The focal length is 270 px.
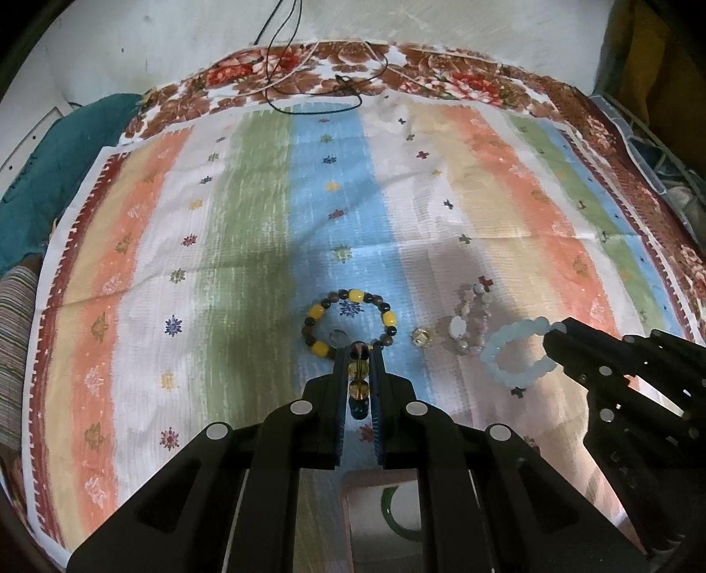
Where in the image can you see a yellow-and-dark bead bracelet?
[348, 321]

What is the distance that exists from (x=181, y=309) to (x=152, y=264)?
3.52 inches

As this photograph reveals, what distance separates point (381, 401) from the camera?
0.264 feet

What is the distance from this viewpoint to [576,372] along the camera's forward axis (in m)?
0.099

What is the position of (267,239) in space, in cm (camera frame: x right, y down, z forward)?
(-10.2, -5.7, 28.9)

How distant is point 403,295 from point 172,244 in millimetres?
286

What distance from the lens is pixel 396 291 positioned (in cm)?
26.3

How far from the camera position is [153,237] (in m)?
0.286

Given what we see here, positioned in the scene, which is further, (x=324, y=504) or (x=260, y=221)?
(x=260, y=221)

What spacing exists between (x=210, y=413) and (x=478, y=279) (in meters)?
0.296

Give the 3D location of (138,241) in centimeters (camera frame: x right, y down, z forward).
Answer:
(-30.6, -6.9, 28.3)

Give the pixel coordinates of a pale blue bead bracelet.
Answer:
(516, 352)

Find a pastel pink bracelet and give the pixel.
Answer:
(470, 326)

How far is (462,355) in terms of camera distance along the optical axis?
0.234 m

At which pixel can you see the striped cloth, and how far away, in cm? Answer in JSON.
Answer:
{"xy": [220, 229], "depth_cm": 29.4}

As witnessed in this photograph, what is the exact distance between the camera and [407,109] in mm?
446

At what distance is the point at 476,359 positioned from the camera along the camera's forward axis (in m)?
0.231

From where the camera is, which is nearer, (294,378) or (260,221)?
(294,378)

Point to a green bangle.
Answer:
[397, 511]

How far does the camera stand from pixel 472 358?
0.232 m

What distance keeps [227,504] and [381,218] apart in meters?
0.299

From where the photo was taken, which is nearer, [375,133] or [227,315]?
[227,315]
